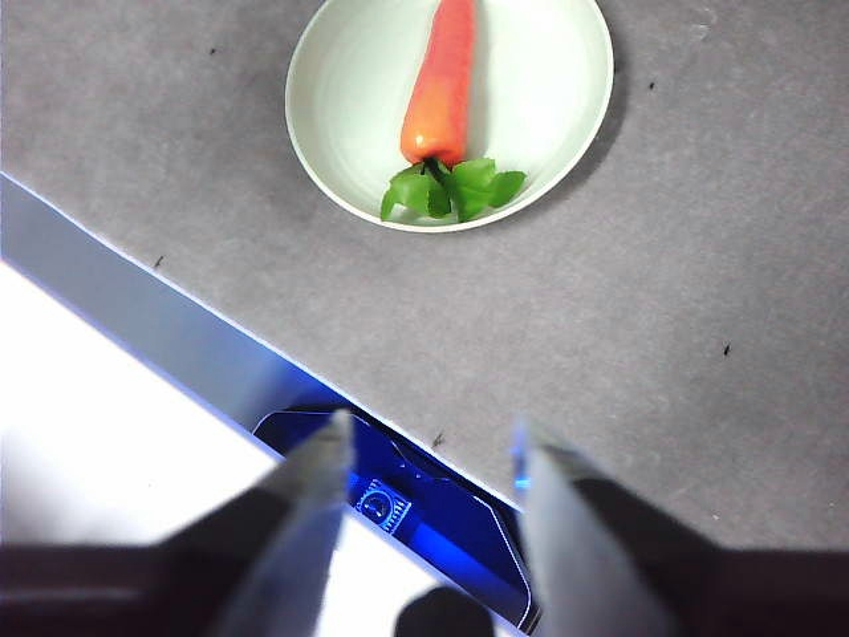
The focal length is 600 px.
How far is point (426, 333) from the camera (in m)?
0.348
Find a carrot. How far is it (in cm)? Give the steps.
Pixel: (438, 112)
Edge pixels: (417, 80), (468, 84)
Size in pixels = sqrt((468 - 417)^2 + (84 - 80)^2) = 51 px
Physical size: about 3.1 cm
Depth = focal length * physical size / size in pixels = 600 * 3.1 / 51 = 36.5 cm
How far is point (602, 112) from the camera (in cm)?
33.6
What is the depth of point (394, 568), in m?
0.329
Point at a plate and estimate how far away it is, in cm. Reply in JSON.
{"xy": [544, 52], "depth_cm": 37.5}
